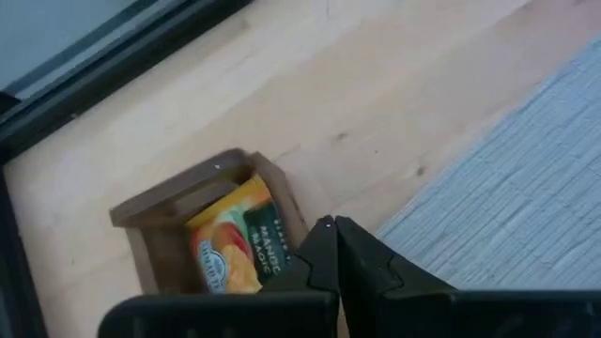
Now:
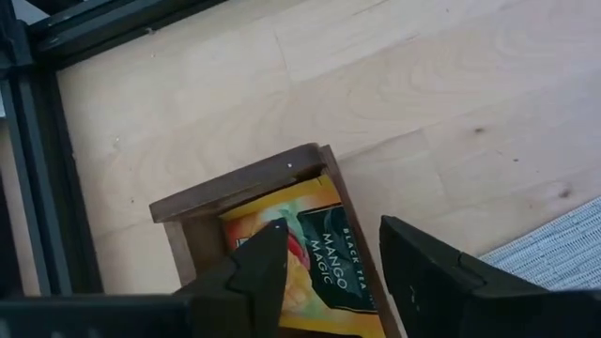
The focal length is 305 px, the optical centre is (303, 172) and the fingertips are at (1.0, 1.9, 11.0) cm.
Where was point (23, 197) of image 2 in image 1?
out of view
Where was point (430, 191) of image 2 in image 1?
[315, 193]
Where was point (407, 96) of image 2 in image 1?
[282, 120]
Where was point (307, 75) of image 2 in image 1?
[204, 121]
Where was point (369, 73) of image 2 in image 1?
[250, 109]
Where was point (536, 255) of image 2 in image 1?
[410, 228]
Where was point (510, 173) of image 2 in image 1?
[374, 163]
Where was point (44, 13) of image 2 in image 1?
out of view
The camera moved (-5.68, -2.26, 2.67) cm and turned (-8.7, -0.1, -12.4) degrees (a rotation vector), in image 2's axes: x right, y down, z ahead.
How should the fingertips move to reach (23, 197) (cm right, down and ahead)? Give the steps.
Match in image 1: out of view, so can't triangulate
Depth ≈ 16.6 cm
Right of the camera ≈ -15.4 cm
Down from the camera ≈ 1.4 cm
Offset = (right, down, depth) - fingertips = (-15.4, 1.4, 16.6) - (1.0, 1.9, 11.0) = (-16.4, -0.5, 5.6) cm
Would closing now pinch that exact spot? no
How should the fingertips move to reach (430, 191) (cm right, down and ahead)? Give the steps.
Match in image 1: (315, 193)
Lens distortion: small
With the camera's turn undone = (315, 193) rotated by (8.7, 0.1, 12.4) degrees = (316, 149)
Shift in x = 316 - 430 = -114 px
Pixels from centre = 316 - 303 = 13 px
Depth = (focal length · move right - pixels from centre · move ahead) / shift = (305 · (-5.68) - 13 · 2.67) / (-114) = (-1732.4 - 34.71) / (-114) = -1767.11 / (-114) = 15.5 cm
Right of the camera = (x - centre x) · depth / focal length = (430 - 303) · 15.5 / 305 = 6.5 cm
Down from the camera = (y - centre y) · depth / focal length = (191 - 172) · 15.5 / 305 = 1.0 cm
Offset = (right, down, depth) - fingertips = (6.5, 1.0, 15.5) - (1.0, 1.9, 11.0) = (5.5, -0.9, 4.5) cm
Would closing now pinch that exact spot? no
